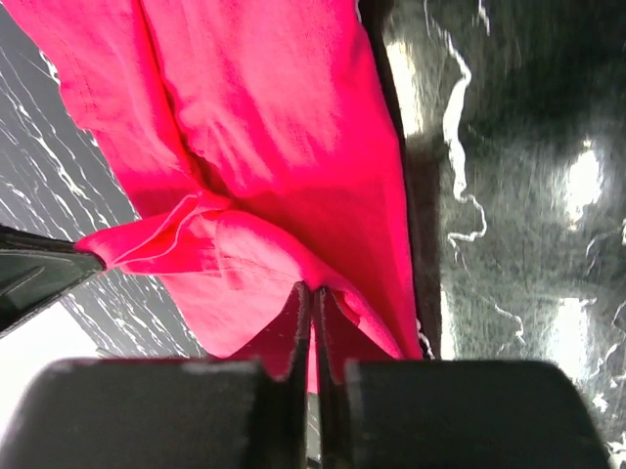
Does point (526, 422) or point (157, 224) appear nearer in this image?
point (526, 422)

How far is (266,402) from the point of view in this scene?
41 millimetres

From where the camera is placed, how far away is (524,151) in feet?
0.44

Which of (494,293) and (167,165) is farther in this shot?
(167,165)

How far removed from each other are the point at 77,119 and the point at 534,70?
25.3 cm

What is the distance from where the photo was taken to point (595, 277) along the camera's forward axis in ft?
0.49

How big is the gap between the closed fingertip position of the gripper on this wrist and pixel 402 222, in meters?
0.05

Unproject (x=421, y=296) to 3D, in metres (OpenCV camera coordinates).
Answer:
(0.056, 0.031, 0.205)

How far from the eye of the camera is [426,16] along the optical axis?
12.5 centimetres

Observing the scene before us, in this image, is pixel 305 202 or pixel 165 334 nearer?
pixel 305 202

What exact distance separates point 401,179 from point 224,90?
9.0 cm

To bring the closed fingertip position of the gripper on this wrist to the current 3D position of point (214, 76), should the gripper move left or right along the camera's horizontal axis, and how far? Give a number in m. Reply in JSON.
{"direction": "left", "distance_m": 0.045}

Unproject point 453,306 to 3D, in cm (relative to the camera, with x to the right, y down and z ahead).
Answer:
(7.0, 3.5, 19.7)

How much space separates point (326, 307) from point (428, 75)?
0.09m

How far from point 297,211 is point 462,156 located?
8.3cm

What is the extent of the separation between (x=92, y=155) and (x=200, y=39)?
188 mm

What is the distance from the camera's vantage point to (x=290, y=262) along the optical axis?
16.7 cm

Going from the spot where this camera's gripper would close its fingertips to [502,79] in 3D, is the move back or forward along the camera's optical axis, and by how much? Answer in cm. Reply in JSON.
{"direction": "back", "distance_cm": 2.5}

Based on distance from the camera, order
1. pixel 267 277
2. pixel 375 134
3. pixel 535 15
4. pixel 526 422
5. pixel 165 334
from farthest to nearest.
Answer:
pixel 165 334 > pixel 267 277 > pixel 375 134 > pixel 535 15 > pixel 526 422

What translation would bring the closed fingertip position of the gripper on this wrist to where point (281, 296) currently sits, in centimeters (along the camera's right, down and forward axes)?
(-2.0, 1.6, 8.6)

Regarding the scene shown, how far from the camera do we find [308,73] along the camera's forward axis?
0.15 meters

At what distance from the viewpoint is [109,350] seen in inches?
29.80

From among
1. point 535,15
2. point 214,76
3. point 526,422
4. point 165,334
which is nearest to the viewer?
point 526,422

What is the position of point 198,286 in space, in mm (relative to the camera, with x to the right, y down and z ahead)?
(-90, 36, 290)

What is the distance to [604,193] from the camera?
129mm

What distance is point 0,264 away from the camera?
24.1 centimetres

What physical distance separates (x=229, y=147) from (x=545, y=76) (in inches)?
5.51
